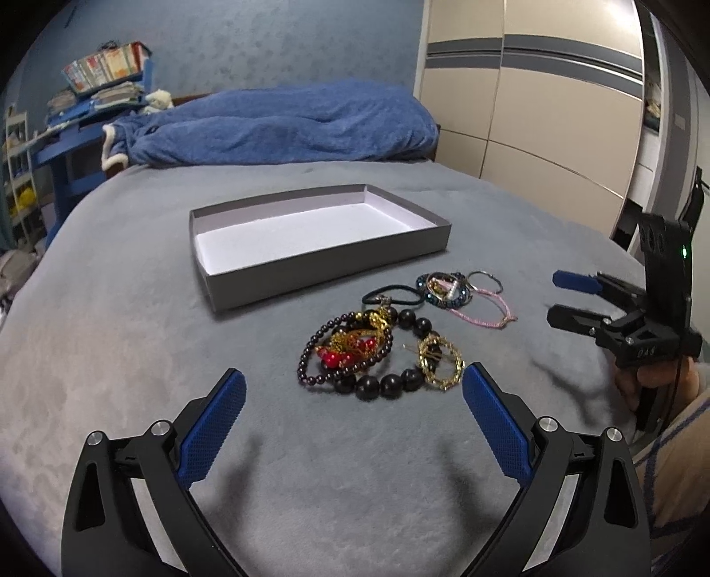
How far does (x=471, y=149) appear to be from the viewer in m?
1.480

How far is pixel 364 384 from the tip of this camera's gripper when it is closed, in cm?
3.5

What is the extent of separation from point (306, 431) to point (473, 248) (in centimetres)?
33.8

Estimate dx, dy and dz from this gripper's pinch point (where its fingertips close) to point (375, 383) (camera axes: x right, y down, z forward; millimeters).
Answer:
(12, 20, 28)

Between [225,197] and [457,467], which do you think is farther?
[225,197]

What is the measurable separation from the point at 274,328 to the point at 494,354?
0.176 m

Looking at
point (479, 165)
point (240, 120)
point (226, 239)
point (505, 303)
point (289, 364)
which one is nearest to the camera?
point (289, 364)

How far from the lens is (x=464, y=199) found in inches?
24.71

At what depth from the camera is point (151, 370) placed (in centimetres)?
15.0

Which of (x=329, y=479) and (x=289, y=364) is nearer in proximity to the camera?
(x=329, y=479)

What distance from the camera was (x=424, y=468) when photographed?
0.397 feet

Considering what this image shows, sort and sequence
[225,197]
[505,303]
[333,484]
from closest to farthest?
[333,484] → [505,303] → [225,197]

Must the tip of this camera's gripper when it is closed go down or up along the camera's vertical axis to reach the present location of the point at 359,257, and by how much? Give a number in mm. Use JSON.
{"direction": "up", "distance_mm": 69}

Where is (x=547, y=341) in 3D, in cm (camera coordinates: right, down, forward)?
(18.6, 4.6, 21.4)

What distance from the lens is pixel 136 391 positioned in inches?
5.24

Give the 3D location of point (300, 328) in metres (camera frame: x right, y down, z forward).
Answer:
(-0.042, 0.027, 0.207)

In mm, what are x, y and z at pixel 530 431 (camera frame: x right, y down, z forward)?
(53, 42, 63)

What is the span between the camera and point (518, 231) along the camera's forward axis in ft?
1.559

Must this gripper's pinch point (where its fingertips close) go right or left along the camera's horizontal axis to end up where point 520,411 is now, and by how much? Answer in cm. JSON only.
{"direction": "right", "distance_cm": 5.4}

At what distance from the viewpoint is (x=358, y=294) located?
9.89 inches

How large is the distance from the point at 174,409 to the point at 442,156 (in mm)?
2065

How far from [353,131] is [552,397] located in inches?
43.38

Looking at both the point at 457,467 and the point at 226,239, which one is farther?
the point at 226,239

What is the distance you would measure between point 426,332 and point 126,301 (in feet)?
0.930

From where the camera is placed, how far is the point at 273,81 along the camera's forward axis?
132.5 cm

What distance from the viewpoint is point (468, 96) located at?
1339 millimetres

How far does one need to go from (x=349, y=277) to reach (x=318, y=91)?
1.246m
